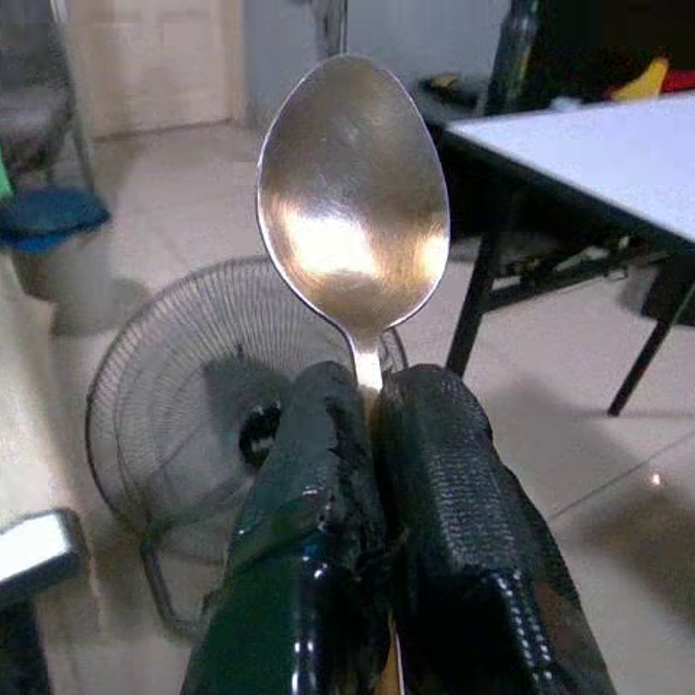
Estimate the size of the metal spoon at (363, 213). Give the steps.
Actual span: about 4.9 cm
Edge pixels: (286, 96), (424, 305)
Apparent span = sqrt((424 - 286)^2 + (305 - 96)^2) = 250 px
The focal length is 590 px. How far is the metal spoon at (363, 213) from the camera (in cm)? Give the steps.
Distance = focal length * actual span / apparent span = 590 * 4.9 / 250 = 11.6 cm
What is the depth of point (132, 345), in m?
0.70
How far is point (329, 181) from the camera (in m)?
0.12
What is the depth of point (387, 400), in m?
0.10
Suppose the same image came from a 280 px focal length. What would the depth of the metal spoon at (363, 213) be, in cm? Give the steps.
Distance = focal length * actual span / apparent span = 280 * 4.9 / 250 = 5.5 cm
